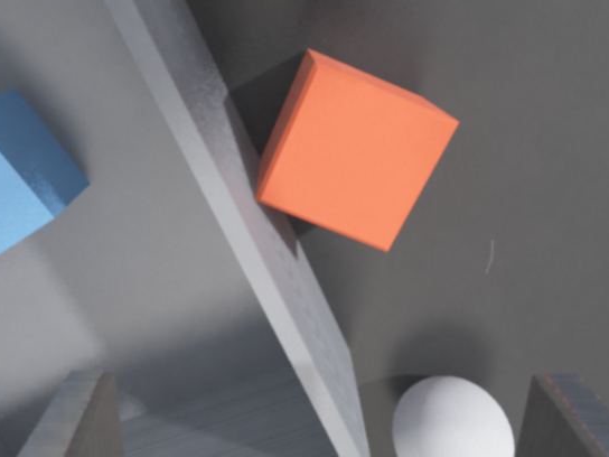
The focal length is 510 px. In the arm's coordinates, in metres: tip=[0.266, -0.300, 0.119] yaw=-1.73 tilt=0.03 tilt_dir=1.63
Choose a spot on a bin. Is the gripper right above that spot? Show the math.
Bin: pixel (127, 232)
Where the gripper would land: (301, 216)
Error right in the image ~ -0.065 m
Error up in the image ~ -0.005 m
Image right, in the arm's axes = (cos(yaw), sin(yaw)) = (cos(-1.73), sin(-1.73)) = (-0.159, -0.987)
Image up, in the arm's axes = (-sin(yaw), cos(yaw)) = (0.987, -0.159)
Move = error right * image right + error up * image up = -0.065 * (-0.159, -0.987) + (-0.005) * (0.987, -0.159) = (0.005, 0.065) m
New position = tip + move = (0.266, -0.300) + (0.005, 0.065) = (0.271, -0.235) m
Length of the move = sqrt(0.005**2 + 0.065**2) = 0.065 m
Lined up (within 0.02 m)? 0.065 >= 0.02, so no
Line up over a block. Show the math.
Block: pixel (350, 151)
Where the gripper would land: (301, 216)
Error right in the image ~ 0.011 m
Error up in the image ~ 0.037 m
Image right, in the arm's axes = (cos(yaw), sin(yaw)) = (cos(-1.73), sin(-1.73)) = (-0.159, -0.987)
Image up, in the arm's axes = (-sin(yaw), cos(yaw)) = (0.987, -0.159)
Move = error right * image right + error up * image up = 0.011 * (-0.159, -0.987) + 0.037 * (0.987, -0.159) = (0.035, -0.017) m
New position = tip + move = (0.266, -0.300) + (0.035, -0.017) = (0.301, -0.317) m
Length of the move = sqrt(0.035**2 + (-0.017)**2) = 0.039 m
Lined up already (within 0.02 m)? 0.039 >= 0.02, so no
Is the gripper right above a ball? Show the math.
Ball: pixel (450, 421)
Where the gripper would land: (301, 216)
Error right in the image ~ 0.053 m
Error up in the image ~ -0.062 m
Image right, in the arm's axes = (cos(yaw), sin(yaw)) = (cos(-1.73), sin(-1.73)) = (-0.159, -0.987)
Image up, in the arm's axes = (-sin(yaw), cos(yaw)) = (0.987, -0.159)
Move = error right * image right + error up * image up = 0.053 * (-0.159, -0.987) + (-0.062) * (0.987, -0.159) = (-0.070, -0.042) m
New position = tip + move = (0.266, -0.300) + (-0.070, -0.042) = (0.196, -0.342) m
Length of the move = sqrt((-0.070)**2 + (-0.042)**2) = 0.082 m
Lined up (within 0.02 m)? 0.082 >= 0.02, so no
